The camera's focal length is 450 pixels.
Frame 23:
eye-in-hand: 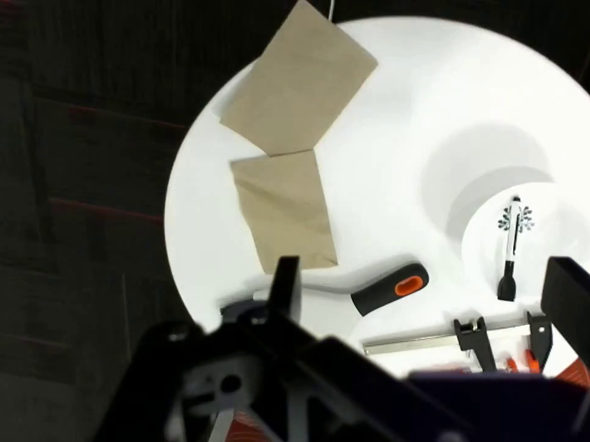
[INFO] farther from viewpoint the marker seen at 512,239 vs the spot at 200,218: the spot at 200,218
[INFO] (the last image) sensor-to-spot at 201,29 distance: 1.20 m
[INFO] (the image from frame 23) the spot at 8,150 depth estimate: 1.48 m
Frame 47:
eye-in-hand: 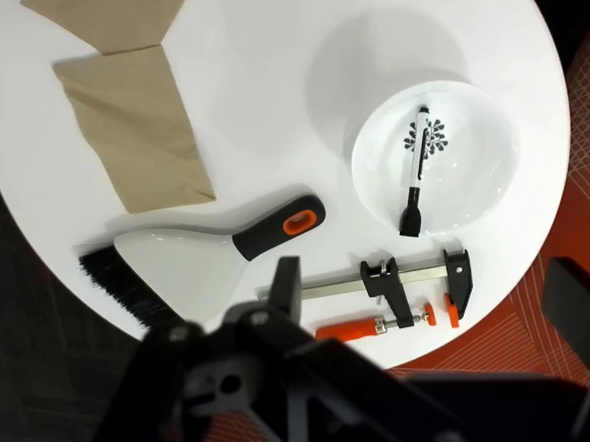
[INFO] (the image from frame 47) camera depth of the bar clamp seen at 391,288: 0.51 m
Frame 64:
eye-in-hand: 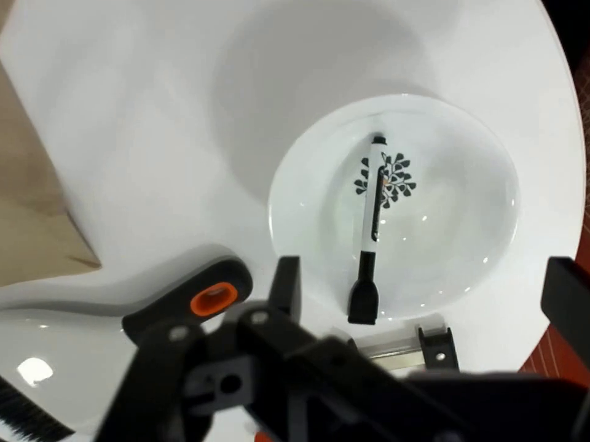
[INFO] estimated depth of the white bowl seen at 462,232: 0.30 m
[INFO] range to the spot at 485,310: 0.36 m
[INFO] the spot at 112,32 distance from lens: 0.28 m
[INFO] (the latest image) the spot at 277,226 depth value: 0.27 m
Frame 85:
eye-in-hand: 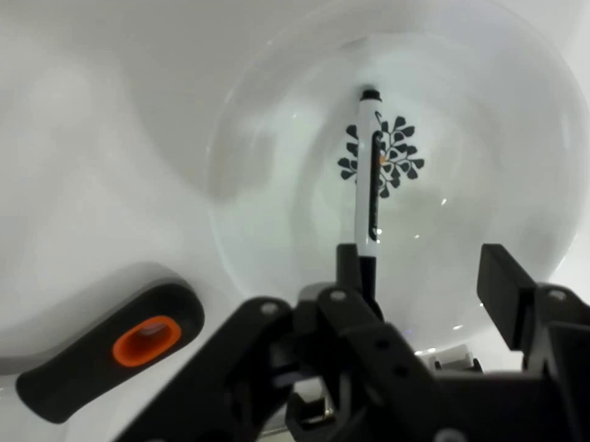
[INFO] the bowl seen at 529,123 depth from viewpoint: 0.21 m
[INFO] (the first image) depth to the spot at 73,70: 1.32 m
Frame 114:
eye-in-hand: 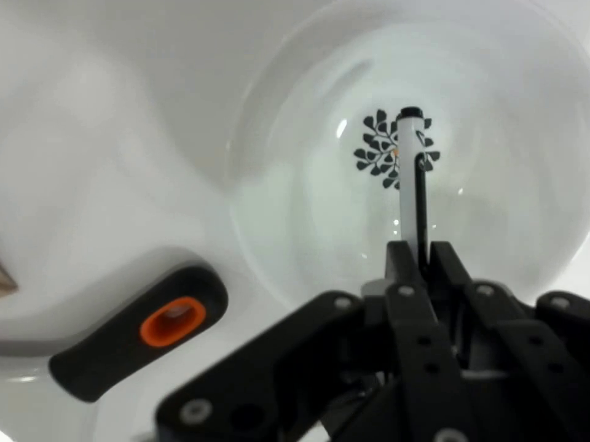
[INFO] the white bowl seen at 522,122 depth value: 0.21 m
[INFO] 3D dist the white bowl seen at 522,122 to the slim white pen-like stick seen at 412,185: 0.09 m
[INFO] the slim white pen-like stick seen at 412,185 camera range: 0.17 m
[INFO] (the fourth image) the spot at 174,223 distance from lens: 0.24 m
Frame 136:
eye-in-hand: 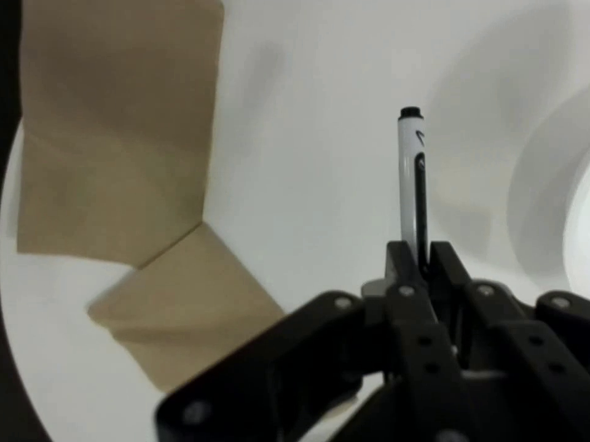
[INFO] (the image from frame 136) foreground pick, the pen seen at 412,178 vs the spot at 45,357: the pen seen at 412,178
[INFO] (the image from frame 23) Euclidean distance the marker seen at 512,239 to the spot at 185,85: 1.03 m
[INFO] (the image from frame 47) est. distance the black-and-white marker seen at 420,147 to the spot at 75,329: 1.72 m
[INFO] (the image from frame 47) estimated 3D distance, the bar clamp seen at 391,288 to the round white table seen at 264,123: 0.23 m
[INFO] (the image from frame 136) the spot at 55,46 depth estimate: 0.25 m
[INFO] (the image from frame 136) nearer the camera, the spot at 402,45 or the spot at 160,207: the spot at 402,45
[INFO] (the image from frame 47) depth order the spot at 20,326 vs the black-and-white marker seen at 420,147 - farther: the spot at 20,326
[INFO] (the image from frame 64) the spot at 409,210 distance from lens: 0.32 m
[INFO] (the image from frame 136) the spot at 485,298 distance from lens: 0.12 m
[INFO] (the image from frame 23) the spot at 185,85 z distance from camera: 1.28 m
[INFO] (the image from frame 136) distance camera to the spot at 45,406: 0.34 m
